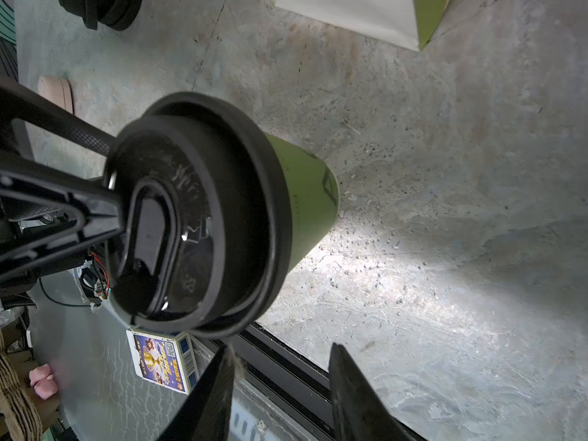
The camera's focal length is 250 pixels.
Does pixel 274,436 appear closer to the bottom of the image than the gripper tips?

yes

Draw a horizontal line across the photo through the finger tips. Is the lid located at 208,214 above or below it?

above

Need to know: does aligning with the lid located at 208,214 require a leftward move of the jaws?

yes

